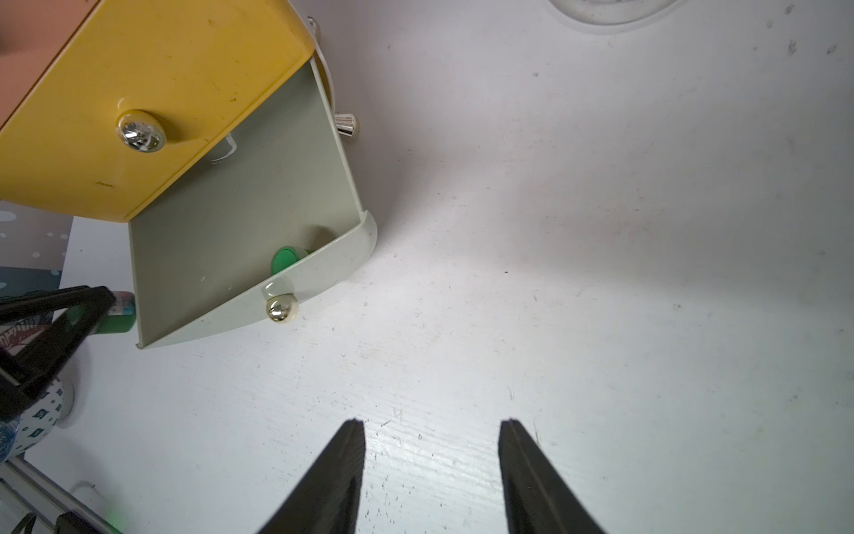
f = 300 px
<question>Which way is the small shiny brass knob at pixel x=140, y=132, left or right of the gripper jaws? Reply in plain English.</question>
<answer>The lateral correction needed for the small shiny brass knob at pixel x=140, y=132 is to the left.</answer>
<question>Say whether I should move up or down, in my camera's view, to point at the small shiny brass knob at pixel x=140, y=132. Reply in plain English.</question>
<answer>In the wrist camera frame, the gripper points at the small shiny brass knob at pixel x=140, y=132 by going up.</answer>
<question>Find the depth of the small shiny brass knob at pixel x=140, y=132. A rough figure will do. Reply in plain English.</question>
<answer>The range from the camera to the small shiny brass knob at pixel x=140, y=132 is 18 cm.</answer>
